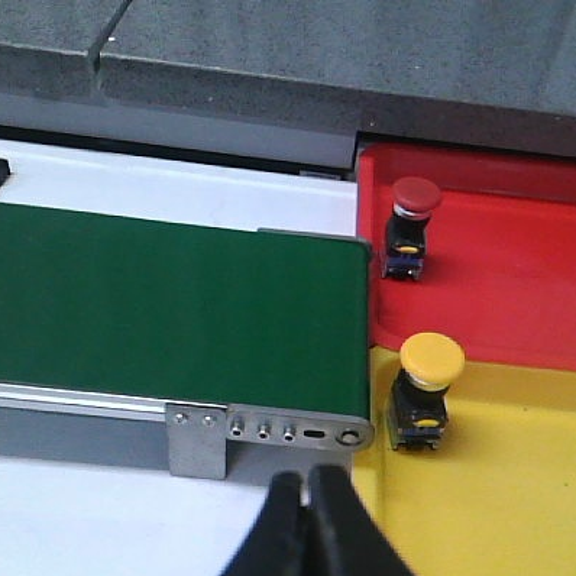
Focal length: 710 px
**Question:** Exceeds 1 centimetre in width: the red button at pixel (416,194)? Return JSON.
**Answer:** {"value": true}

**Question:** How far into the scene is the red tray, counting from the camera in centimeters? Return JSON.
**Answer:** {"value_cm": 59.1}

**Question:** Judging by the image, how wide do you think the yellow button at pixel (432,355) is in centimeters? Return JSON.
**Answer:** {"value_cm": 3.6}

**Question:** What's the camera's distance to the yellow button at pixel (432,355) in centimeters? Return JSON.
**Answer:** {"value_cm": 40.7}

